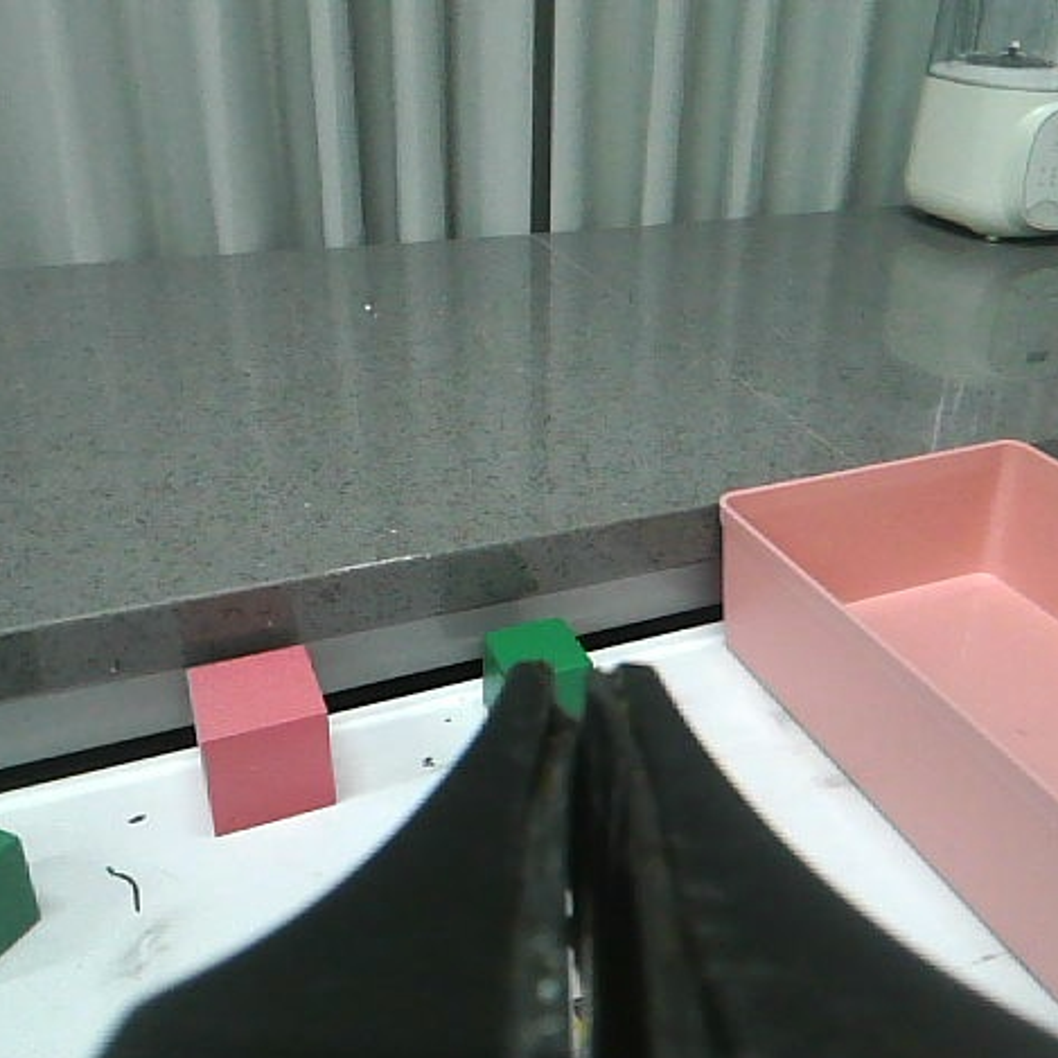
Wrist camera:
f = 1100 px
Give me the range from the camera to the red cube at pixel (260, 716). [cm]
53.4

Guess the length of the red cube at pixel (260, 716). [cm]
8.1

